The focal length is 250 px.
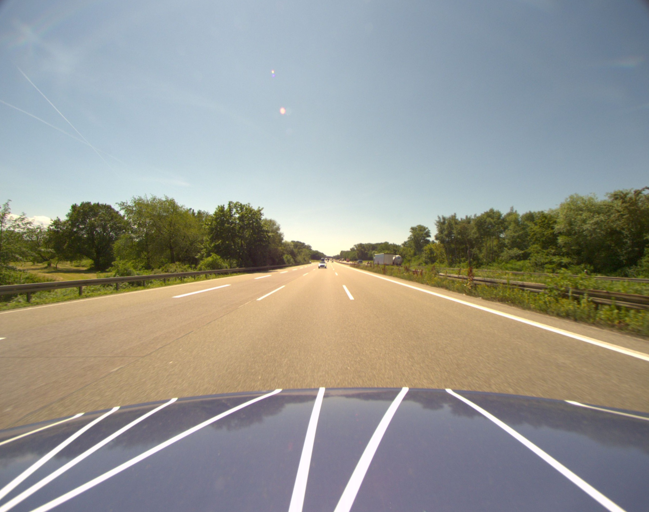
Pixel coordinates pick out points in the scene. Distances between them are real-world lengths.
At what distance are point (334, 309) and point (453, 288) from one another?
814 cm

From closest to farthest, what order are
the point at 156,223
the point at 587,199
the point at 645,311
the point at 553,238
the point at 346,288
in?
the point at 645,311
the point at 346,288
the point at 587,199
the point at 553,238
the point at 156,223

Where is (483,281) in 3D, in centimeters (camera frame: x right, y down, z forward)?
(688, 113, 1070)

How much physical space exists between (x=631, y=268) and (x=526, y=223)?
68.1ft

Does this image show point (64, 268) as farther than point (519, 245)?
Yes

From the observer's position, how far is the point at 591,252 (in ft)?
96.0

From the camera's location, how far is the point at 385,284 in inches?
669

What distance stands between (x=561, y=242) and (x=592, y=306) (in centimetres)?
3464

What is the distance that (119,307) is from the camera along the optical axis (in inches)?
356

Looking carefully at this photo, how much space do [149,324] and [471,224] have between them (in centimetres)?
6207

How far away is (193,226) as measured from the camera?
49.8 meters

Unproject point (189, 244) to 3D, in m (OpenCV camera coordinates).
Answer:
(-27.78, -2.24, 50.18)

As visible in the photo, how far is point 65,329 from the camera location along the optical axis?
6100 mm

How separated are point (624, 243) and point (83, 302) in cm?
4465

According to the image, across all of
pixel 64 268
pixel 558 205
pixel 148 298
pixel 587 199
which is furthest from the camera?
pixel 64 268

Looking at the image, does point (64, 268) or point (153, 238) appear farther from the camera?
point (64, 268)

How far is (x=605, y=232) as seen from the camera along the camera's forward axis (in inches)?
1193

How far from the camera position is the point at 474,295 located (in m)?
10.8

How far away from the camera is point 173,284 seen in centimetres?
1863

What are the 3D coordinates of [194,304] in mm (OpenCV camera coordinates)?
(-5185, 1923, 9669)

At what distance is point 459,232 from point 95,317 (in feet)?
192

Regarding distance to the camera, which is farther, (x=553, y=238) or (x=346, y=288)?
(x=553, y=238)

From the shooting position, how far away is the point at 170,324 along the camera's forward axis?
653 cm
